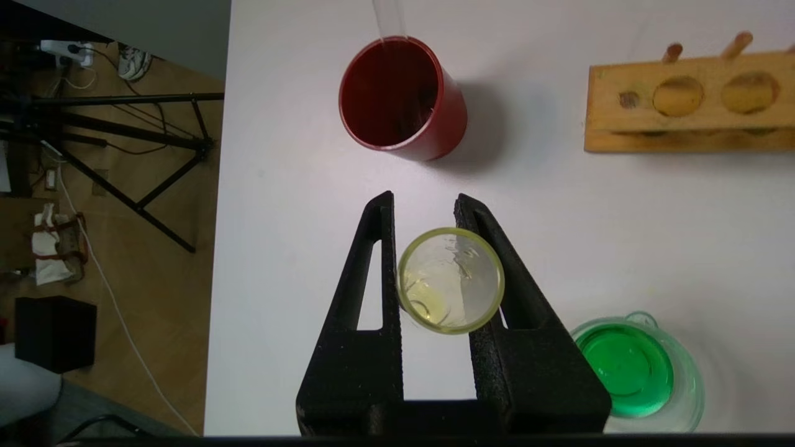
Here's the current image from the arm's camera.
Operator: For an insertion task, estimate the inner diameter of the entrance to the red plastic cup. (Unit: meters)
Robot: 0.077 m.
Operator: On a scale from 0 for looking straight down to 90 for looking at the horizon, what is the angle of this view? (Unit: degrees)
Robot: 24 degrees.
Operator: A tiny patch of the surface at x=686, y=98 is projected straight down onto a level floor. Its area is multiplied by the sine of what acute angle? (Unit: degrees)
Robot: 83 degrees.
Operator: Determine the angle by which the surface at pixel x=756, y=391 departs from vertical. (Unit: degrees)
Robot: 90 degrees.
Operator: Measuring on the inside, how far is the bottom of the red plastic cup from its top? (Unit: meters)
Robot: 0.093 m.
